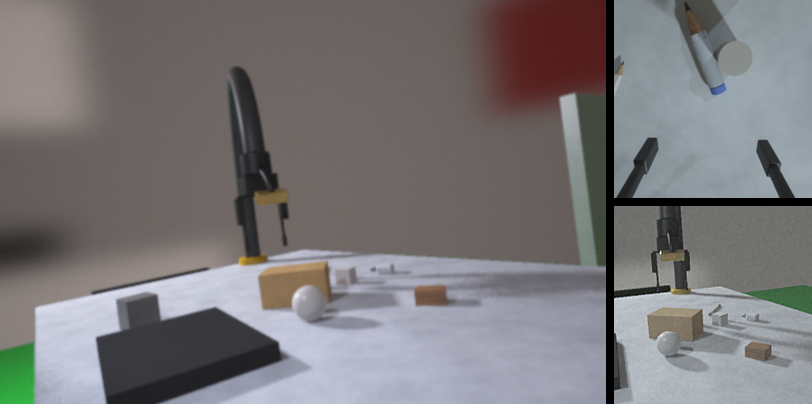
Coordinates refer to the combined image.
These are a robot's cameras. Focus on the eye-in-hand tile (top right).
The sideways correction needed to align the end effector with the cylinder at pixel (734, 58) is 2.4 cm to the right.
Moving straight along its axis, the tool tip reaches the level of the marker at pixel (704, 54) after 5.9 cm.
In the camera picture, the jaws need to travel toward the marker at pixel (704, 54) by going up.
